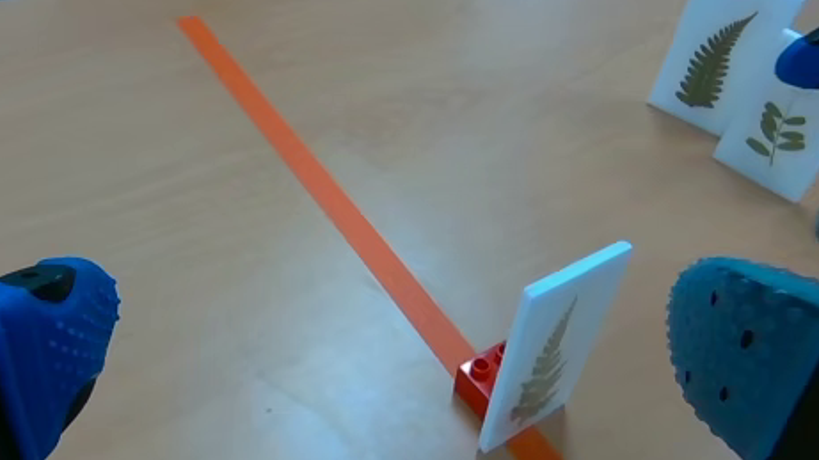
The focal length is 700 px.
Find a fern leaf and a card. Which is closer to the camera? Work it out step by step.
Fern leaf: at (700, 87), depth ≈ 48.7 cm
Card: at (564, 309), depth ≈ 27.8 cm
Comparison: 27.8 < 48.7
Closer to the camera: card
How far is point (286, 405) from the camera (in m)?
0.34
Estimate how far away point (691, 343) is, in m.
0.10
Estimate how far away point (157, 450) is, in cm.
32.7
